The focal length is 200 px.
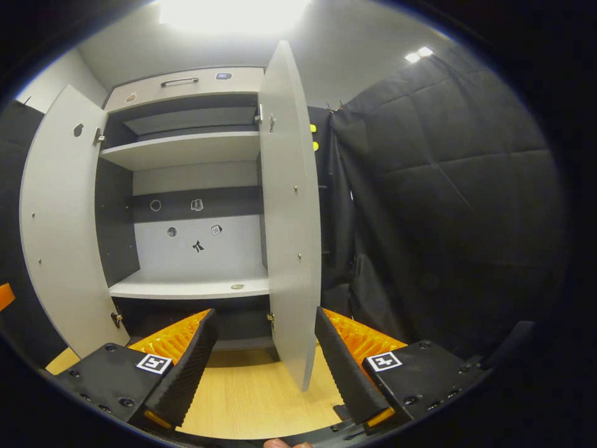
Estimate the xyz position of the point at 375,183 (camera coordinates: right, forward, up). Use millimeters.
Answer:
(399, 951, 230)

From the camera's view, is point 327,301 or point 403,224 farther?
point 327,301

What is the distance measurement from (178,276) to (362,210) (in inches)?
39.11

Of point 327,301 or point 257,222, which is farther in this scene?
point 327,301

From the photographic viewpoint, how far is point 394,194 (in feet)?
2.77

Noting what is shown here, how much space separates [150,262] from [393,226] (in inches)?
41.95

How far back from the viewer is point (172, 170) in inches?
23.29

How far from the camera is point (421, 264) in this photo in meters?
0.76

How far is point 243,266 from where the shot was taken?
0.74 metres

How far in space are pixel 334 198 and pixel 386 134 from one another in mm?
512

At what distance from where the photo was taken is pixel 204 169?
2.109 feet

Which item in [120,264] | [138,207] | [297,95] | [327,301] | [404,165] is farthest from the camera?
[327,301]

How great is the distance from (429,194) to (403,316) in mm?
702

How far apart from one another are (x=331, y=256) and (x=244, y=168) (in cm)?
72.9

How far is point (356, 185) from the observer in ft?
3.59

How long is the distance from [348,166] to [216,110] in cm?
83.7

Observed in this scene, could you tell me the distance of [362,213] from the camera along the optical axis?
3.618ft

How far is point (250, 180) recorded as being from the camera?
2.355 feet

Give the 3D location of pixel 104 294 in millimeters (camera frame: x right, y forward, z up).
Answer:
(-506, 303, -215)

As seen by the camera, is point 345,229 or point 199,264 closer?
point 199,264

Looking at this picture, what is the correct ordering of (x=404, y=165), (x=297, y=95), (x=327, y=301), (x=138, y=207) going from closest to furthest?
(x=297, y=95) < (x=138, y=207) < (x=404, y=165) < (x=327, y=301)

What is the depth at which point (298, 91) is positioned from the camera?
21.9 centimetres

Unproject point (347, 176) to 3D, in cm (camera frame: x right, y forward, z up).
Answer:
(30.6, 114.8, 32.3)
